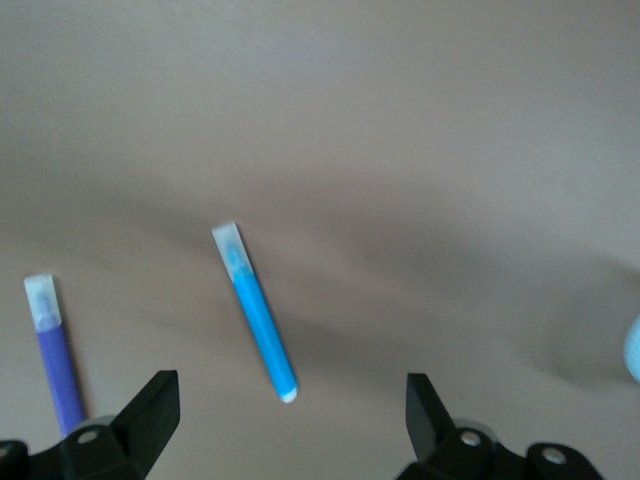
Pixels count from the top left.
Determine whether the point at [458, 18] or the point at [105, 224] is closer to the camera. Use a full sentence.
Between the point at [458, 18] and the point at [105, 224], the one more in the foreground is the point at [458, 18].
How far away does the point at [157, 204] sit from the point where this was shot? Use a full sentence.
From the viewpoint of this photo, the point at [157, 204] is 9.5 in away.
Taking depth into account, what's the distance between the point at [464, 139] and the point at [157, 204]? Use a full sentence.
In the real scene, the point at [464, 139] and the point at [157, 204] are separated by 7.5 in, point to point.
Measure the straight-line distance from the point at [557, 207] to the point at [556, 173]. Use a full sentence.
Taking depth into account, the point at [557, 207] and the point at [556, 173] are 0.9 in apart.
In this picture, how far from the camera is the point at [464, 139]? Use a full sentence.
Relative to the camera, the point at [464, 139] sits at a depth of 9.0 in.
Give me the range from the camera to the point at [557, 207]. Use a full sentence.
The distance between the camera and the point at [557, 207] comes out to 9.5 in.
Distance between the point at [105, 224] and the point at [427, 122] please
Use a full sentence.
A straight line from the point at [105, 224] to the point at [427, 122] would be 8.3 in long.
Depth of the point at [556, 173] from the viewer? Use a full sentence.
The camera sees the point at [556, 173] at a depth of 9.2 in.
